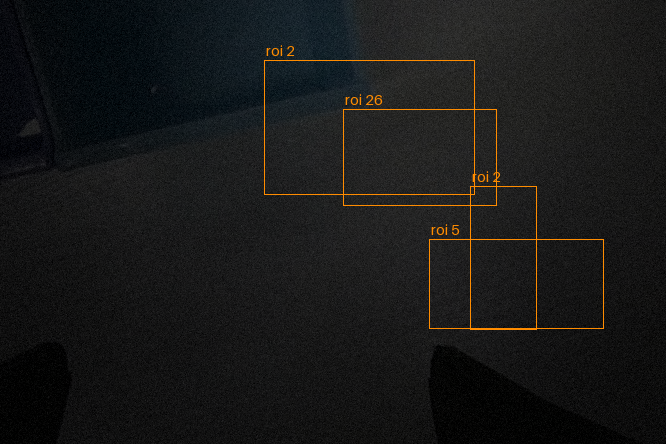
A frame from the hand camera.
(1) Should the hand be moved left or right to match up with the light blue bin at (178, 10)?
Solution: left
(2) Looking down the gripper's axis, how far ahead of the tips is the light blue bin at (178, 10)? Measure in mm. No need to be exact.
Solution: 116 mm
